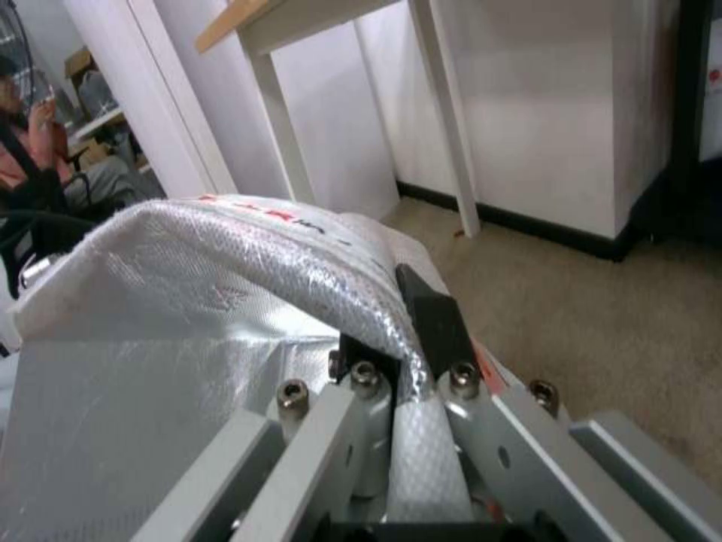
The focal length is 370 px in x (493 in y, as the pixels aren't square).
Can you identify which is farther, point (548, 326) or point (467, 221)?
point (467, 221)

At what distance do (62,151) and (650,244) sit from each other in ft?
8.82

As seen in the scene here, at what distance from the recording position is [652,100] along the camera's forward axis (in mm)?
852

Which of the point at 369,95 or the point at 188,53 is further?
the point at 369,95

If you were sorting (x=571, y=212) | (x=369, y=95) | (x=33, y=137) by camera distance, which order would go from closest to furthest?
(x=571, y=212) → (x=369, y=95) → (x=33, y=137)

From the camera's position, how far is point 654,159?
0.92m

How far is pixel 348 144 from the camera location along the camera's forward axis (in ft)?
4.77

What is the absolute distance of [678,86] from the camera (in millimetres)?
774

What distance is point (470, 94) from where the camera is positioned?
1087 millimetres

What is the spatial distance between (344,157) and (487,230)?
1.955ft

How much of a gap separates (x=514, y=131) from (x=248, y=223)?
1.04 metres

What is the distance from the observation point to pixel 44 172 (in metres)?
1.79

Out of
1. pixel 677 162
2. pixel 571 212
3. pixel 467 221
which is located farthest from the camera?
pixel 467 221

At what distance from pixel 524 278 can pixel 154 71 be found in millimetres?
1081

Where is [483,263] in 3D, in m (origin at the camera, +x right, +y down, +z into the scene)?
(0.374, -0.022, 1.134)

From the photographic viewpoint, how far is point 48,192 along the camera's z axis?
5.708 ft

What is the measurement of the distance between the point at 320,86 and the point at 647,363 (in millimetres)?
1158

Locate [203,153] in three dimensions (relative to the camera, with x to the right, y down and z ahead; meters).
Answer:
(-0.467, -0.263, 1.060)

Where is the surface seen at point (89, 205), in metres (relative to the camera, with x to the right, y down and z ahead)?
(-1.455, -0.270, 1.918)

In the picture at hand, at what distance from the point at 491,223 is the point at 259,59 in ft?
2.75

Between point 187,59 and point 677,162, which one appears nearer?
point 677,162

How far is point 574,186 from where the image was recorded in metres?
0.94

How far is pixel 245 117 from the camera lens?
1206mm
